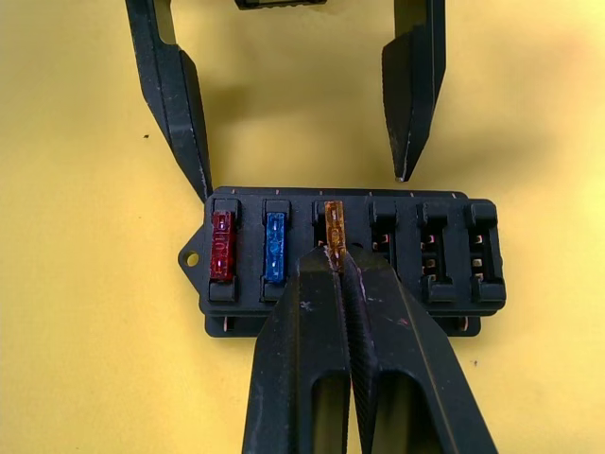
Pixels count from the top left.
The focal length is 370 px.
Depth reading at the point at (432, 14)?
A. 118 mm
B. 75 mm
A
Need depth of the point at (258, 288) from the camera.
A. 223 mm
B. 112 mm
B
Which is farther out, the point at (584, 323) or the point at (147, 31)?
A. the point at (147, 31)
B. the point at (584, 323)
B
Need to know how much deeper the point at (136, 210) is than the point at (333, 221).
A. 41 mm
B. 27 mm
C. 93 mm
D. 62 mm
B
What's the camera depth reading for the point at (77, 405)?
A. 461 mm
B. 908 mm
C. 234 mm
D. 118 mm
D
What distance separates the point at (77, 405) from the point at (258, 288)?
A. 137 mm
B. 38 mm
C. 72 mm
C
